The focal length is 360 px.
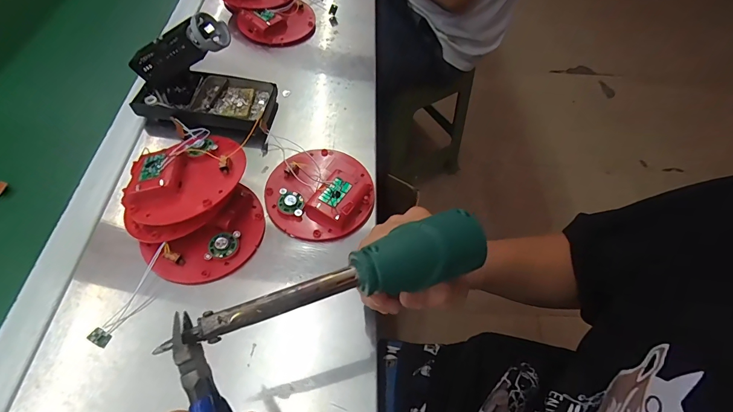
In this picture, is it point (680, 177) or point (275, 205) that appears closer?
point (275, 205)

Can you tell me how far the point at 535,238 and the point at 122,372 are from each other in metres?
0.43

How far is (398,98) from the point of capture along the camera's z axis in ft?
3.40

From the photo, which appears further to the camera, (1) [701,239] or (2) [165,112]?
(2) [165,112]

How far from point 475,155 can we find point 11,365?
5.100ft

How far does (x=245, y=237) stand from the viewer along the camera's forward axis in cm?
37.1

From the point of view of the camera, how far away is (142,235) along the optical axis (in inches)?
13.74

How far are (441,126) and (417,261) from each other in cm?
125.3

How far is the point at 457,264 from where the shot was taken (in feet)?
0.72

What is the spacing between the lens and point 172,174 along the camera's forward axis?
1.150 ft

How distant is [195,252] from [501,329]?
389mm

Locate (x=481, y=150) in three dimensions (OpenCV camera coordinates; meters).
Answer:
(0.507, -0.243, 1.572)

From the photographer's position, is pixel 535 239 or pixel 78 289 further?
pixel 535 239

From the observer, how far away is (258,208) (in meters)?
0.39

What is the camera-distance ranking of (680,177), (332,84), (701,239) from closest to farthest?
1. (701,239)
2. (332,84)
3. (680,177)

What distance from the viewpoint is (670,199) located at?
13.02 inches

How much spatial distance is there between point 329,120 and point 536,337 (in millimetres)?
407

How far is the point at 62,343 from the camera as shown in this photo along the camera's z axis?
31.4 cm

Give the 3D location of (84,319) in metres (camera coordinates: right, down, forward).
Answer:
(-0.258, 0.104, 0.327)

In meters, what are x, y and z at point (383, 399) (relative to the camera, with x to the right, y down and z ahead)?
(0.018, 0.215, 0.397)

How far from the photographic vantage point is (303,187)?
1.318ft

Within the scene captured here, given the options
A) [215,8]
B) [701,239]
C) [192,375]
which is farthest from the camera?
[215,8]

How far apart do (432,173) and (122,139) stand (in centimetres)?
105.8
